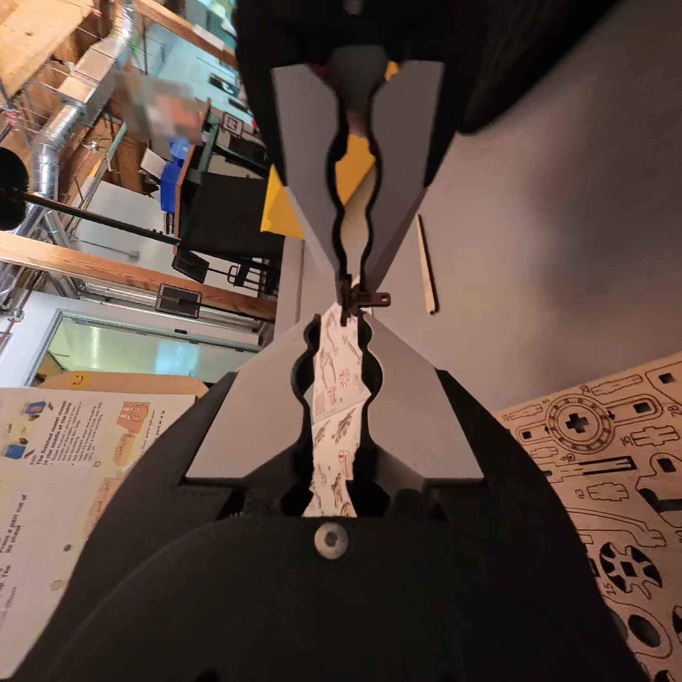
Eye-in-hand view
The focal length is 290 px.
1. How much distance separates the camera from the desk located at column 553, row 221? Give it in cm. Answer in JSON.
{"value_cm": 15.6}
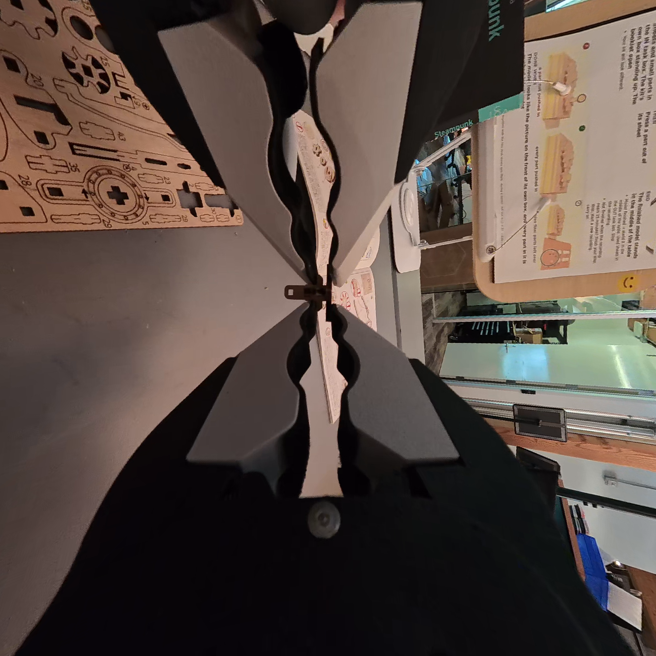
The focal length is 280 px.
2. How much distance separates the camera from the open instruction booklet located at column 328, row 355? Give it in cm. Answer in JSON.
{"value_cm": 28.6}
